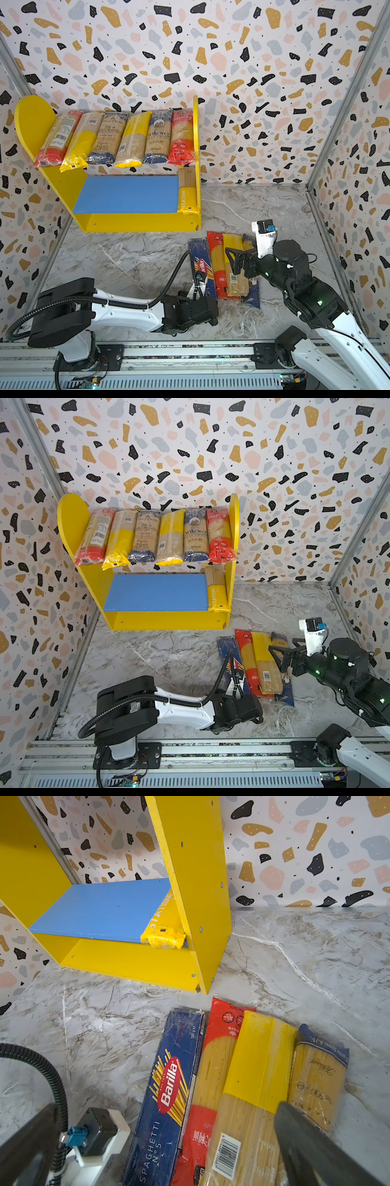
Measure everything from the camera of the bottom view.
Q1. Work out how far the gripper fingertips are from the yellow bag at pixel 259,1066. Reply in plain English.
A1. Measured at the fingertips, my distance to the yellow bag at pixel 259,1066 is 26.6 cm.

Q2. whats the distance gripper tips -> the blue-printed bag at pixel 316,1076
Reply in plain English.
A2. The straight-line distance between the gripper tips and the blue-printed bag at pixel 316,1076 is 29.0 cm.

